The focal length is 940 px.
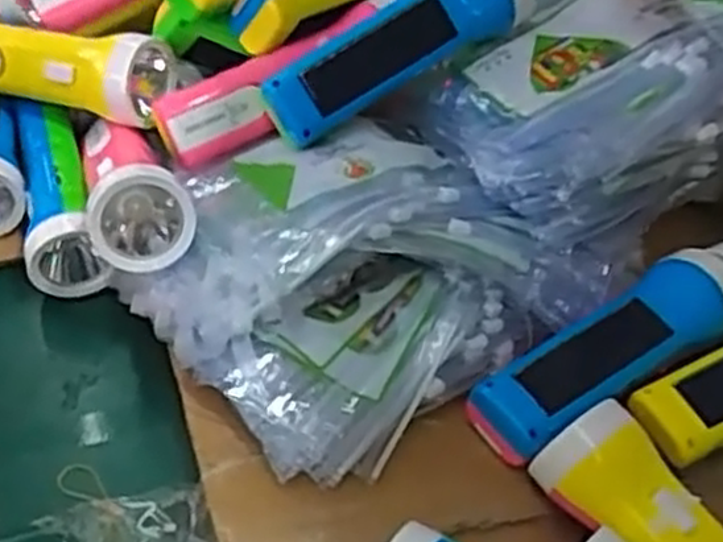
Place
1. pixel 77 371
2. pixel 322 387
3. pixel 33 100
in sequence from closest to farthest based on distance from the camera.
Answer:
pixel 322 387 < pixel 77 371 < pixel 33 100

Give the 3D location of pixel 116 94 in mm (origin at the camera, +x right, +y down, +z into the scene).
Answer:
(-146, -105, 546)

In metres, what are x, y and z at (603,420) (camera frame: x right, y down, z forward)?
(0.111, 0.069, 0.444)

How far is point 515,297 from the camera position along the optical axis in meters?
0.502

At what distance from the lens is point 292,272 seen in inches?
18.02

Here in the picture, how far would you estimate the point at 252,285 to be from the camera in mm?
457

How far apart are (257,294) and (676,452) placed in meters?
0.218

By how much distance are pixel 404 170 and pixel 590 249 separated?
0.111 meters

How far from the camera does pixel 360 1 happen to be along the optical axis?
563 millimetres

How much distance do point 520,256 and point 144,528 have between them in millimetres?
235

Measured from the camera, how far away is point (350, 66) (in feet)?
1.673

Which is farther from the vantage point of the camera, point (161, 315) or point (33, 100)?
point (33, 100)

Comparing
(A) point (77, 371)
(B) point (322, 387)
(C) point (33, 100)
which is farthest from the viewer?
(C) point (33, 100)

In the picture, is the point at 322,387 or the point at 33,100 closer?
the point at 322,387

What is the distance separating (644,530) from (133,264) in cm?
27.3

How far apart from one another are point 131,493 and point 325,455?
10.1cm

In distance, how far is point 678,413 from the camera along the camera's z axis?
0.475m

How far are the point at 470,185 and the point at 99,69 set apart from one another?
228 millimetres

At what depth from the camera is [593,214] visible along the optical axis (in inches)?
20.19

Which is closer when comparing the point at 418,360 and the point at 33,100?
the point at 418,360

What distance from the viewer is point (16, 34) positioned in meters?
0.572

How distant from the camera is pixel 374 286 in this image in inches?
19.54

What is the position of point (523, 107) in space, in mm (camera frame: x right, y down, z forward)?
(88, -91, 530)
